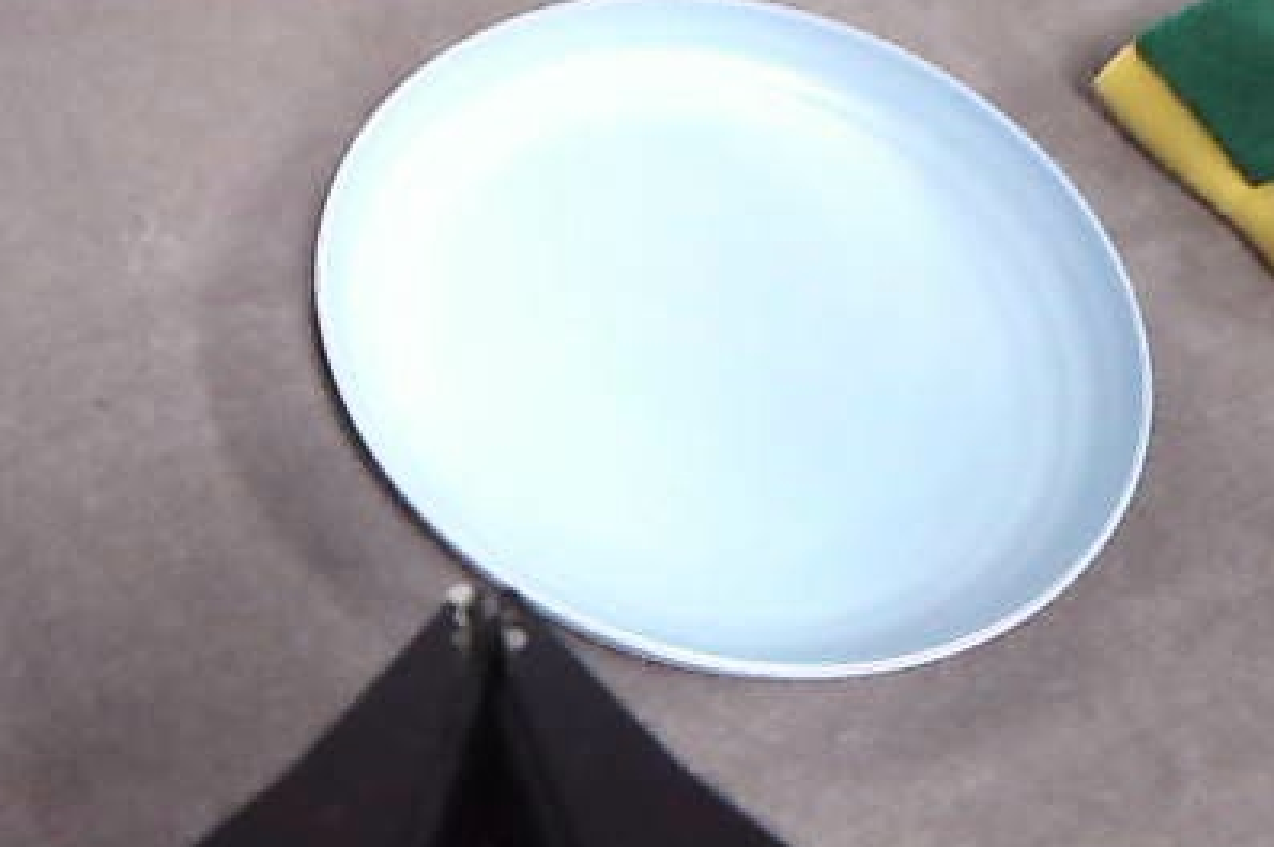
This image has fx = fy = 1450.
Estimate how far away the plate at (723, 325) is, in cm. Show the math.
Real size: about 20.3 cm
Edge pixels: (321, 233), (1146, 439)
Apparent size = sqrt((1146 - 321)^2 + (439 - 233)^2) = 850 px
Distance from the camera = focal length * real size / apparent size = 1450 * 20.3 / 850 = 34.6 cm
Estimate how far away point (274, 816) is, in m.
0.090
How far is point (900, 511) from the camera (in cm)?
34.5
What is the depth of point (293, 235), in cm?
38.1
